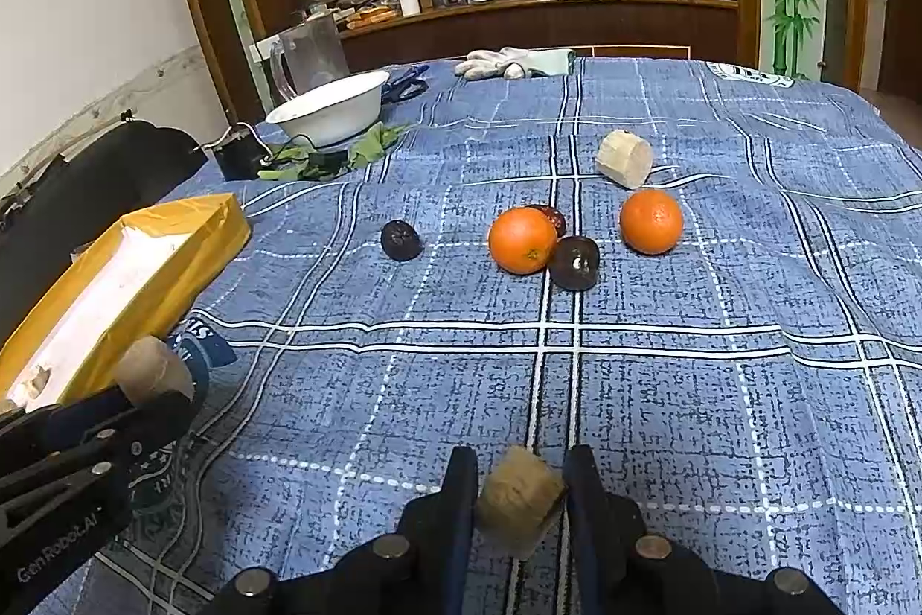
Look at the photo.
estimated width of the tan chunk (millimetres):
20
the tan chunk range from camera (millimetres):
99
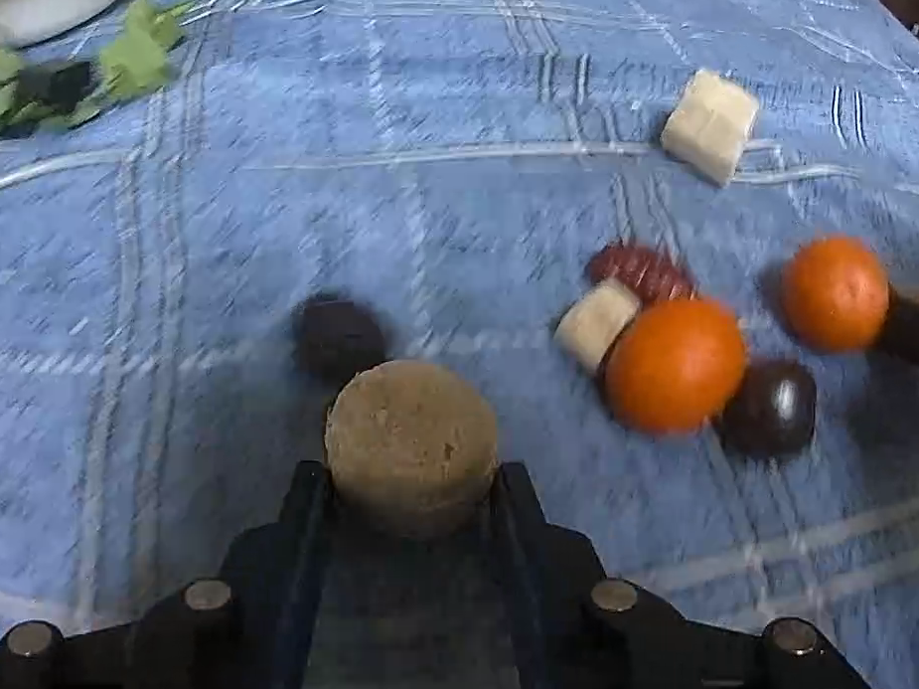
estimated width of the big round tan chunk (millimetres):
32
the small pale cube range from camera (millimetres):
147
